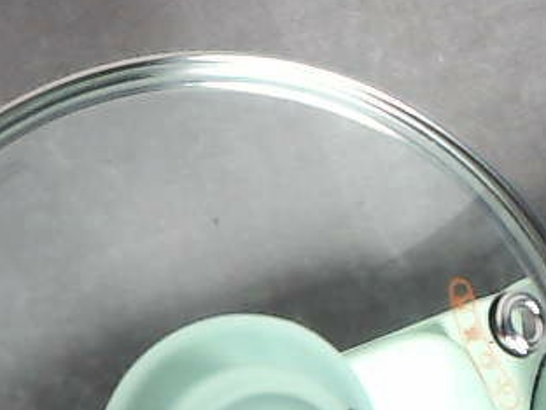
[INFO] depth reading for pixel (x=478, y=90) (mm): 446
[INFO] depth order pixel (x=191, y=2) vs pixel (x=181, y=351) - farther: pixel (x=191, y=2)
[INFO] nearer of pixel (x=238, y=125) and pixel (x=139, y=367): pixel (x=139, y=367)
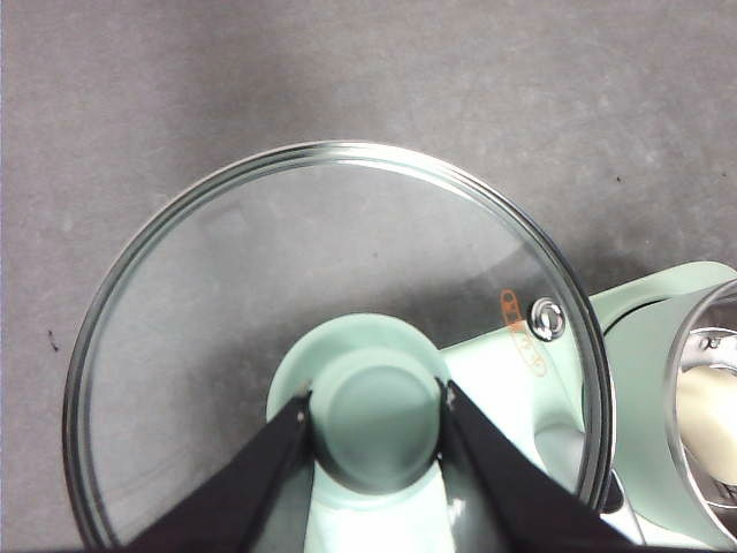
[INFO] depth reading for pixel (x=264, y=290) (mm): 384
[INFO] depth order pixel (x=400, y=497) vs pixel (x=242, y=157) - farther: pixel (x=242, y=157)
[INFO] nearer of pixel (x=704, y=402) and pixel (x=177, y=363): pixel (x=704, y=402)
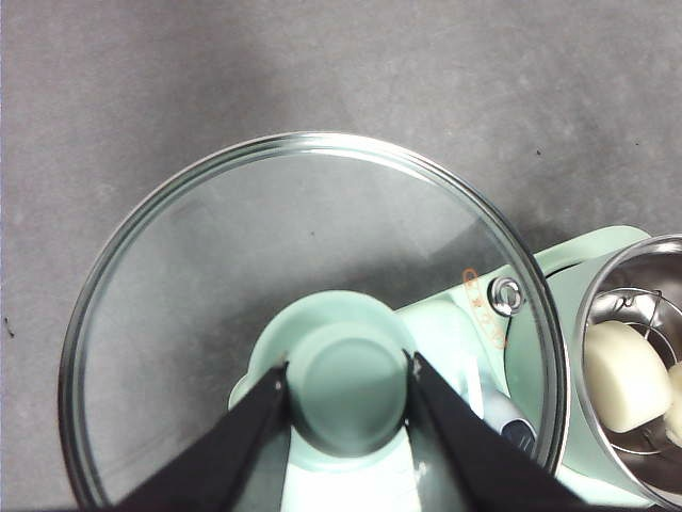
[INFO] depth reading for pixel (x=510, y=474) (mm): 72
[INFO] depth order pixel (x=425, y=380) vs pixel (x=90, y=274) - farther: pixel (x=90, y=274)
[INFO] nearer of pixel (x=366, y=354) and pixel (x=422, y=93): pixel (x=366, y=354)
